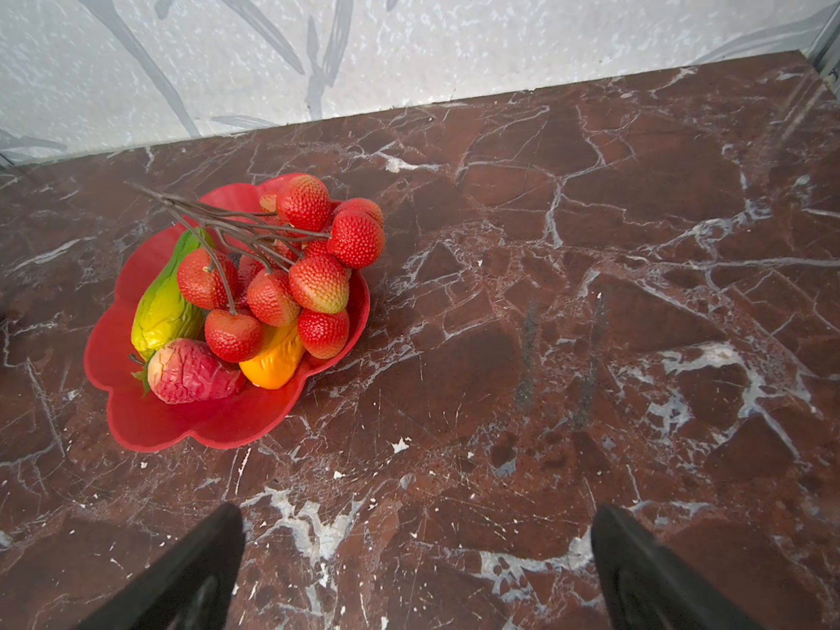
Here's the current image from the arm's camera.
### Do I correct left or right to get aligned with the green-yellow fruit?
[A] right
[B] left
[B] left

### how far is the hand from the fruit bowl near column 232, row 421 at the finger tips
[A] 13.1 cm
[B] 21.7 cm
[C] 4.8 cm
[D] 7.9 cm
[B] 21.7 cm

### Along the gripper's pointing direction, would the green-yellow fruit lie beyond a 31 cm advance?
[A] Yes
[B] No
[B] No

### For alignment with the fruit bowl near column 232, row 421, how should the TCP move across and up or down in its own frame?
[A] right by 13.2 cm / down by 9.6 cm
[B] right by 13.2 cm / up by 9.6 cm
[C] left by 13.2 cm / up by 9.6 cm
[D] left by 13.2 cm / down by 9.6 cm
[D] left by 13.2 cm / down by 9.6 cm

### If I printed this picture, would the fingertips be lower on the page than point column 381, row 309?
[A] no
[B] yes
[B] yes

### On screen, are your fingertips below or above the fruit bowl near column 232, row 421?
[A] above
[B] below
[B] below

